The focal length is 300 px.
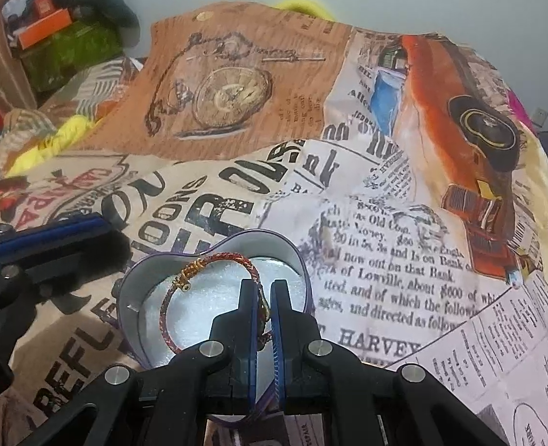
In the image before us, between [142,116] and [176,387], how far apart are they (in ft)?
1.606

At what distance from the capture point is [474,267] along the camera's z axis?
172 millimetres

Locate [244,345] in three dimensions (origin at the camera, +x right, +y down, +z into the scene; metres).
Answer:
(-0.008, 0.036, 0.083)

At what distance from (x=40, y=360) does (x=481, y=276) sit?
0.956 ft

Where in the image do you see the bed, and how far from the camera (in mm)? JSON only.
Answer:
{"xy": [413, 235], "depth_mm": 193}

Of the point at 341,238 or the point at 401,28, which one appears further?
the point at 401,28

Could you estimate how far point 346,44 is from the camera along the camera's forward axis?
0.536 m

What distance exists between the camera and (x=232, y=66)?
45.1 centimetres

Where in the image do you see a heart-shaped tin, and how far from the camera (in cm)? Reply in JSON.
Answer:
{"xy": [151, 283], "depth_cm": 15.7}

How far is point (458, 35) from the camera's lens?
0.890m

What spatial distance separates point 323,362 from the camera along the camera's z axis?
2.97 inches

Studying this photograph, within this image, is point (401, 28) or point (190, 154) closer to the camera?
point (190, 154)

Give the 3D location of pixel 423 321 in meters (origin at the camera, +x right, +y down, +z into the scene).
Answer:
(0.090, 0.059, 0.156)

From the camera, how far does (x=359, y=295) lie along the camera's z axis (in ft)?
0.557

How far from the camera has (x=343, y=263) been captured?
18.3 centimetres

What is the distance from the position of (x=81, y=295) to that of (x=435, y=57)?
2.165 ft

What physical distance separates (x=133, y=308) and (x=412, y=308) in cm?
16.1

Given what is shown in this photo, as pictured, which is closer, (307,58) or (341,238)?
(341,238)

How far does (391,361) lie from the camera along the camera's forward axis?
0.144 metres
